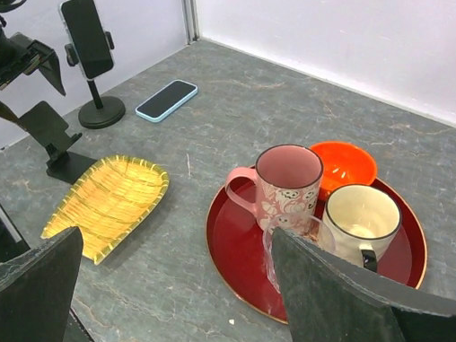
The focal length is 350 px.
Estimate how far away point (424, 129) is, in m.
0.646
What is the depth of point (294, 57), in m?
0.861
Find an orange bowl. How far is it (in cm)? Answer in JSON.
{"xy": [348, 165], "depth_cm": 55.4}
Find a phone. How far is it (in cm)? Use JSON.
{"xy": [169, 100], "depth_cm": 81.8}
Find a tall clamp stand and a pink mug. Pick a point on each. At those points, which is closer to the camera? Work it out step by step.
Tall clamp stand: pixel (103, 111), depth ≈ 81.4 cm
Pink mug: pixel (286, 172), depth ≈ 47.2 cm
Depths: 47.2 < 81.4
Closer to the camera: pink mug
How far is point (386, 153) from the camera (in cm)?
61.8
